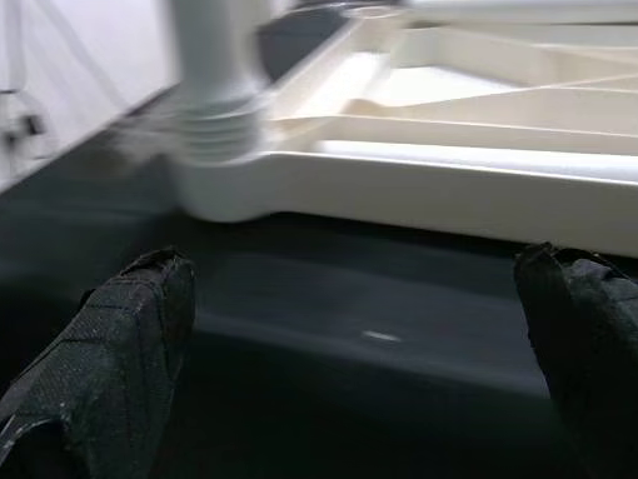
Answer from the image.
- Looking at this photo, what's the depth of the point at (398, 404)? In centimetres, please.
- Around 17.7 cm.
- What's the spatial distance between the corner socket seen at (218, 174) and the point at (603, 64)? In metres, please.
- Around 0.282 m.
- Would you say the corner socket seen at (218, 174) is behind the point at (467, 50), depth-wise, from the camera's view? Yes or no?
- No.
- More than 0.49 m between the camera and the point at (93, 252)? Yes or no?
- No.
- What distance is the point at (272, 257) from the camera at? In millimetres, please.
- Around 228 mm.
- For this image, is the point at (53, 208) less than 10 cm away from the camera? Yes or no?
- No.
